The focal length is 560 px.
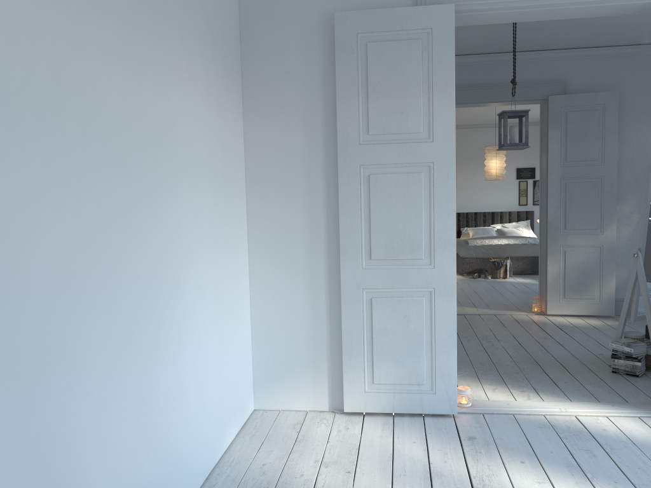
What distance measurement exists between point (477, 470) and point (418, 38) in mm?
2284

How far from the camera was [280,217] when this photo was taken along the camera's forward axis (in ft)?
11.2

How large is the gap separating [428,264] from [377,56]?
1.21m

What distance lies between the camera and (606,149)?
19.1 ft

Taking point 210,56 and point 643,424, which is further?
point 643,424

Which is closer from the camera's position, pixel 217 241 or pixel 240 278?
pixel 217 241

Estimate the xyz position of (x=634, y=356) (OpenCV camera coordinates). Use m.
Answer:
(2.16, 0.72, 3.94)

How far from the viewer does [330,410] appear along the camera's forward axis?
3468 millimetres

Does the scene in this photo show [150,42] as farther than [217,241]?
No

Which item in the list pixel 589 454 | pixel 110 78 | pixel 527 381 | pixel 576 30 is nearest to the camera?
pixel 110 78

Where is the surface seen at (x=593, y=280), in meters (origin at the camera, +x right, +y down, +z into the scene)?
(2.84, 0.28, 5.97)

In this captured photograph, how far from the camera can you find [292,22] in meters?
3.29

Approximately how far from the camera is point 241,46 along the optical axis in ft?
11.0

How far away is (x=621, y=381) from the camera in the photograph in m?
3.88

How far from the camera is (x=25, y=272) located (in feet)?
4.53

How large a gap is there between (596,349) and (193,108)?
153 inches

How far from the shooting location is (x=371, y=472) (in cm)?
266

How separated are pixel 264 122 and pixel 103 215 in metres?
1.77

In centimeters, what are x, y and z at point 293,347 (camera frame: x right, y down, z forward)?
(-20, 57, 346)

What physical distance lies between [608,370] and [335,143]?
263cm

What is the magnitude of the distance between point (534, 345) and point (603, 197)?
2017mm

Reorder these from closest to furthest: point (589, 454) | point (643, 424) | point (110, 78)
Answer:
1. point (110, 78)
2. point (589, 454)
3. point (643, 424)

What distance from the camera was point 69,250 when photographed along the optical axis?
1569 mm
